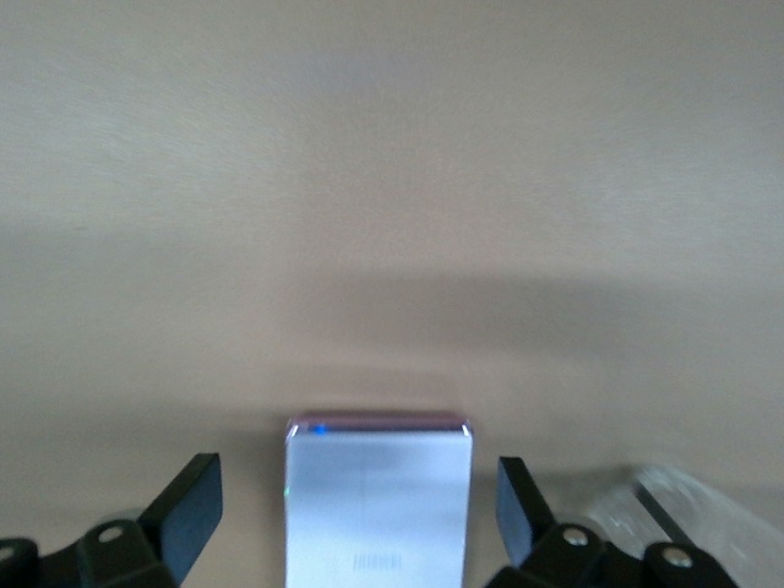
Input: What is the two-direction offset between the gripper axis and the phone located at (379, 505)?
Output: Right: 0.4 cm and down: 3.0 cm
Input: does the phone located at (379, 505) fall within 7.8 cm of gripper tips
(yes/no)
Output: Yes
